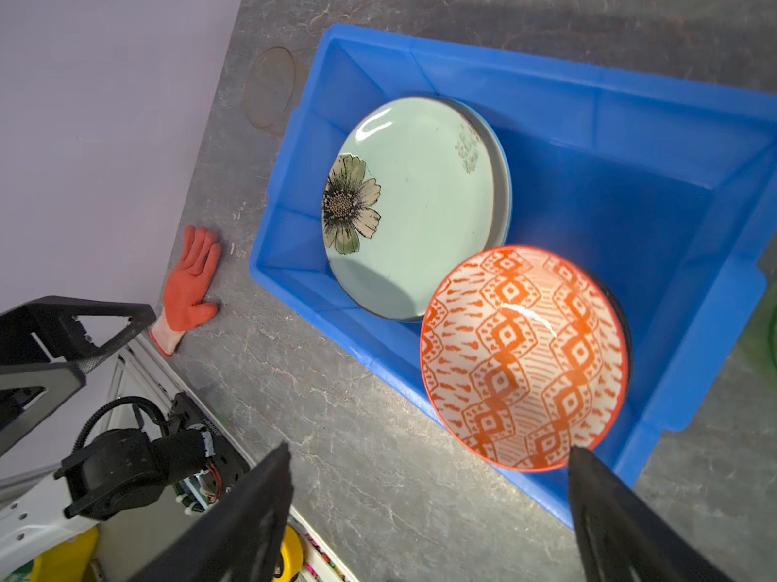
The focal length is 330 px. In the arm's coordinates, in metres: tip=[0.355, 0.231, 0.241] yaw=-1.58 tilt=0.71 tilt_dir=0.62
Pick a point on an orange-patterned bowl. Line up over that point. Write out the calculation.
Orange-patterned bowl: at (525, 336)
Where the gripper would land: (521, 375)
Offset right in the image ≈ 0.004 m
Offset up in the image ≈ 0.025 m
Image right, in the arm's axes = (cos(yaw), sin(yaw)) = (cos(-1.58), sin(-1.58)) = (-0.009, -1.000)
Image up, in the arm's axes = (-sin(yaw), cos(yaw)) = (1.000, -0.009)
Move = offset right × image right + offset up × image up = 0.004 × (-0.009, -1.000) + 0.025 × (1.000, -0.009) = (0.025, -0.004) m
New position = tip + move = (0.355, 0.231) + (0.025, -0.004) = (0.380, 0.227) m
Distance to move = √(0.025² + (-0.004)²) = 0.025 m
Lined up to begin with (within 0.02 m)? 0.025 ≥ 0.02, so no
